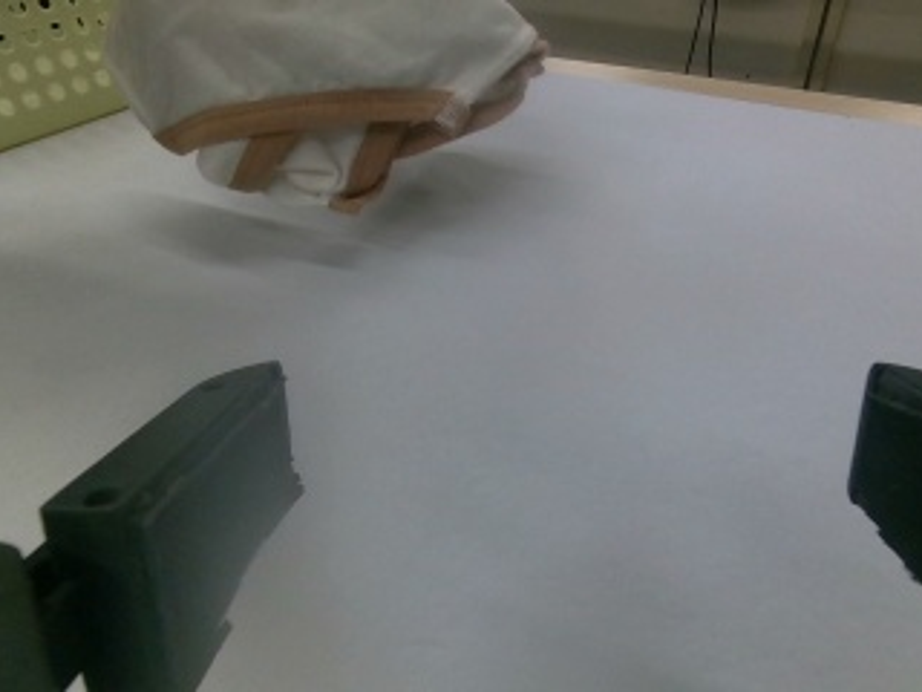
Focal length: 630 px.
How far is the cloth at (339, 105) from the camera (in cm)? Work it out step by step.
Actual size ≈ 14.0 cm
Edges: (131, 105), (517, 105)
Apparent size = 517 − 131 = 386 px
Distance from the camera = focal length × actual size / apparent size = 630 × 14.0 / 386 = 22.8 cm
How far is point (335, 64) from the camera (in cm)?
20.8
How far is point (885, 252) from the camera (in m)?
0.247
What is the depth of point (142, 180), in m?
0.325
